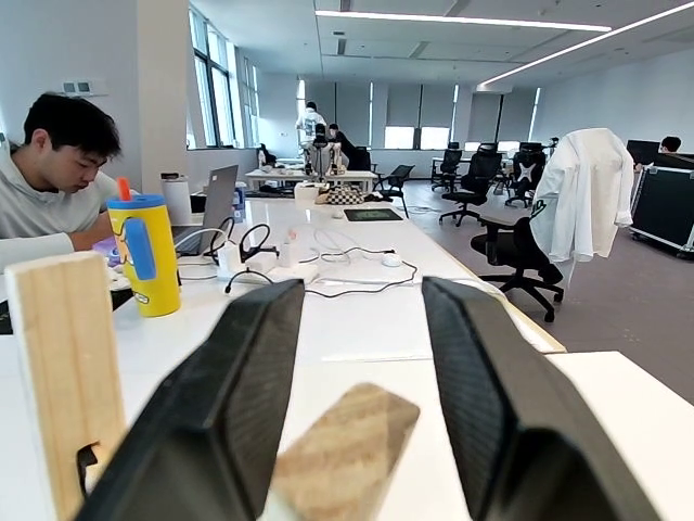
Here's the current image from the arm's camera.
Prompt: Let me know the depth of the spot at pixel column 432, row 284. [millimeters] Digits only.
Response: 88

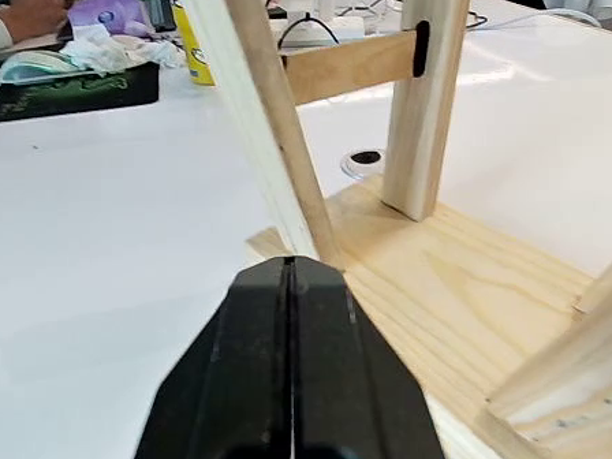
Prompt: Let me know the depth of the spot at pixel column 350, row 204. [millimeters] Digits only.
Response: 310

